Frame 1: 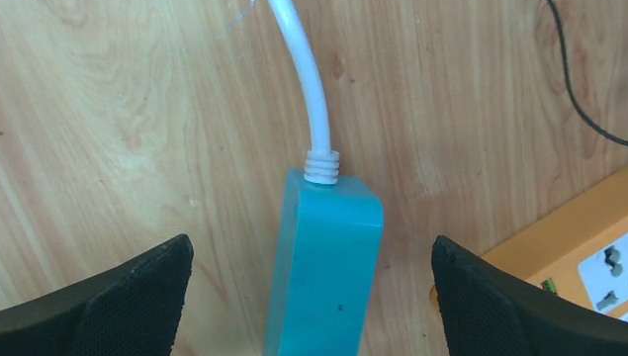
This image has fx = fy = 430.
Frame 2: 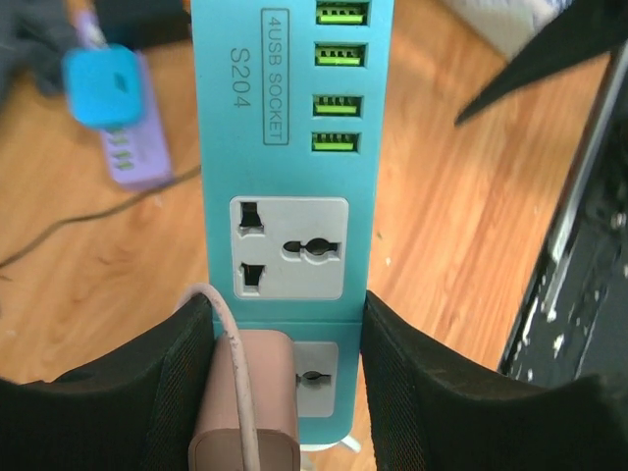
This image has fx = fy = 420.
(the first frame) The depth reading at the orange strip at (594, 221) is 18.9 centimeters.
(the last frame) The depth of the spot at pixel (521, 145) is 44.8 centimeters.
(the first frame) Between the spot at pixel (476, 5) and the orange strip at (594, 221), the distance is 11.1 centimeters.
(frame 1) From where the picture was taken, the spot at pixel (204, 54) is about 17.2 centimeters away.
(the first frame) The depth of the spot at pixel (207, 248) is 19.3 centimeters.
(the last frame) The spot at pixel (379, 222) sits 41.0 centimeters from the camera.
